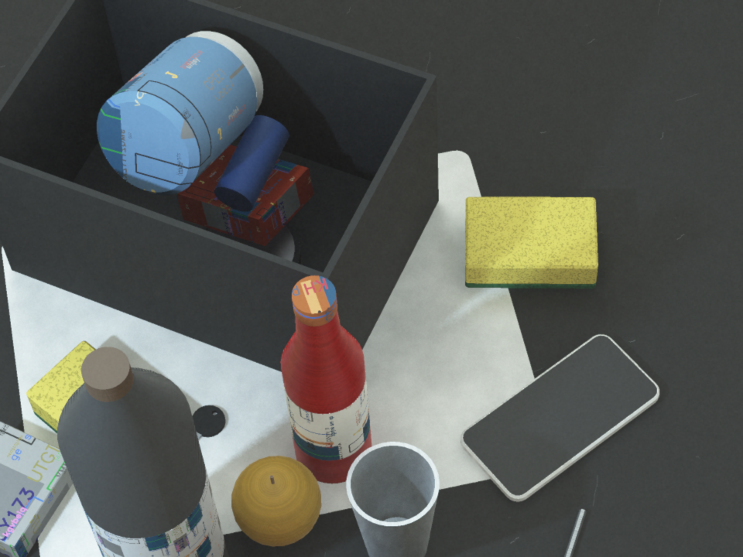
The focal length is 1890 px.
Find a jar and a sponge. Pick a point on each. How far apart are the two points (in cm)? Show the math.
Jar: pixel (180, 112), depth ≈ 140.5 cm
Sponge: pixel (531, 242), depth ≈ 152.5 cm
Gap in the image plane ≈ 28.6 cm
Depth gap = 152.5 − 140.5 = 12.0 cm
Total distance = √(gap in the image plane² + depth gap²) = √(28.6² + 12.0²) = 31.0 cm
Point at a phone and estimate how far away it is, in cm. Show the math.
Pixel: (559, 417)
Opposite edges: (484, 472), (633, 361)
Apparent span = √((633 − 484)² + (472 − 361)²) = 186 px
Real span ≈ 15.2 cm
Distance from the camera = focal length × real span ÷ apparent span = 1890 × 15.2 ÷ 186 = 154.5 cm
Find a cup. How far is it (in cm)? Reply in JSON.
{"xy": [394, 497], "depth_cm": 141.2}
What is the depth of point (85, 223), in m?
1.44
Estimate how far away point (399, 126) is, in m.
1.51
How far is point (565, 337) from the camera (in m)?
1.52
